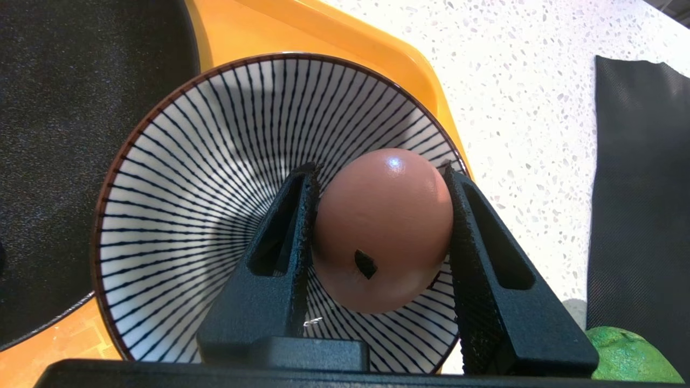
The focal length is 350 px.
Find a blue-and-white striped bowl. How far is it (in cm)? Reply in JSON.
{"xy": [205, 189], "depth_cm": 12.4}
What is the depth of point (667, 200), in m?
0.241
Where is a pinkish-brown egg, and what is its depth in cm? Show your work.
Pixel: (383, 231)
Opposite edges: (315, 219), (449, 243)
Span in pixels = sqrt((449 - 315)^2 + (243 - 219)^2) = 136 px
Real span: about 3.9 cm
Distance = focal length * real span / span in pixels = 350 * 3.9 / 136 = 10.0 cm
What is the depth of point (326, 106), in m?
0.128
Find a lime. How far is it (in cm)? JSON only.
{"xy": [628, 355], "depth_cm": 16.2}
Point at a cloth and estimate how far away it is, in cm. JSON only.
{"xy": [641, 189], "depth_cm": 23.6}
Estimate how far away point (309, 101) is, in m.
0.125
